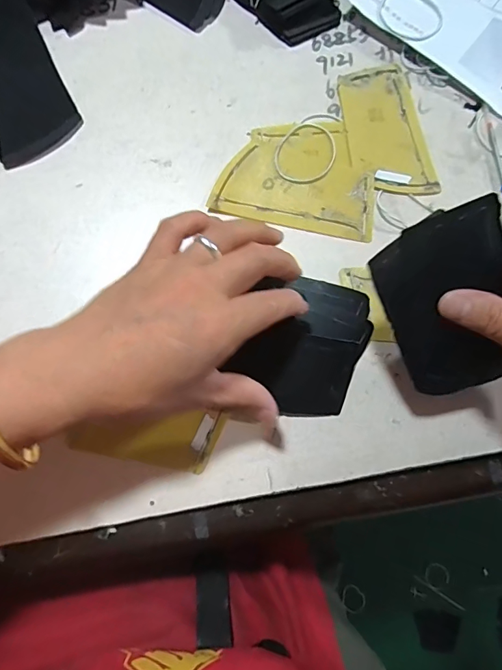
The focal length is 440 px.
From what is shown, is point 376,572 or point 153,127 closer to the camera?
point 153,127

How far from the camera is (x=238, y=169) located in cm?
34.3

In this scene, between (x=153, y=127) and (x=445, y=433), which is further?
(x=153, y=127)

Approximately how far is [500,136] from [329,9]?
0.177m

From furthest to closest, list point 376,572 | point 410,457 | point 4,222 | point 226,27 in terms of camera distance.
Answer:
point 376,572
point 226,27
point 4,222
point 410,457

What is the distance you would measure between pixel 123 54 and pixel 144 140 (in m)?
0.086

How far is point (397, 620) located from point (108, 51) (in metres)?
1.145

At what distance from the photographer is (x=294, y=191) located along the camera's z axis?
342 millimetres

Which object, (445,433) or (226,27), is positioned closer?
(445,433)

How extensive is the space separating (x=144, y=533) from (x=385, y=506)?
165mm

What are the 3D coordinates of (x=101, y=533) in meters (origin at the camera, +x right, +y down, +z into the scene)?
(-0.099, 0.131, 0.290)

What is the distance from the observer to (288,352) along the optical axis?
11.61 inches

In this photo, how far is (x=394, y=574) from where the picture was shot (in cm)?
97.6

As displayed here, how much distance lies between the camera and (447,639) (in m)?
0.953

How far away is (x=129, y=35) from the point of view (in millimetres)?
373

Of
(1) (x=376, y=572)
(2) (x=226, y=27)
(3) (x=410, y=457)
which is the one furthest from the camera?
(1) (x=376, y=572)

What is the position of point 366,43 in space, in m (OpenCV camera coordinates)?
(0.098, -0.247, 0.373)

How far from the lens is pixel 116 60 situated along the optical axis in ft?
1.203

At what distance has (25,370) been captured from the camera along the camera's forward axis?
0.207m

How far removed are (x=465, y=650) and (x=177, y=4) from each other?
1.204 metres

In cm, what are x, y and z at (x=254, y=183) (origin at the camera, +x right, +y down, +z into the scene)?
(0.3, -11.8, 34.2)

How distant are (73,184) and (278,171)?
16.0 centimetres

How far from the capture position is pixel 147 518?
29.1 centimetres
